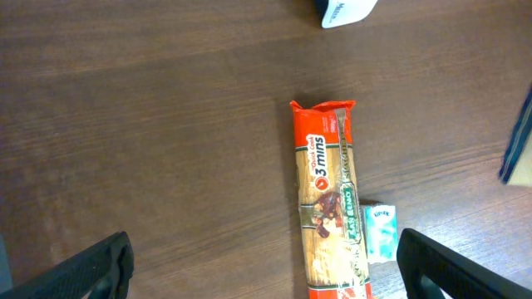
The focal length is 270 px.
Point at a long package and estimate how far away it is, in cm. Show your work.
Position in the image: (329, 208)
Endpoints: (299, 202), (356, 197)
Apparent span = sqrt((356 - 299)^2 + (202 - 197)^2) = 57 px
Actual span: about 7.7 cm
Depth = focal length * actual span / apparent span = 270 * 7.7 / 57 = 36.5 cm
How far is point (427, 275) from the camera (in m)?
0.079
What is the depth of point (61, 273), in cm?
6.5
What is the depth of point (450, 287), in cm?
7.0
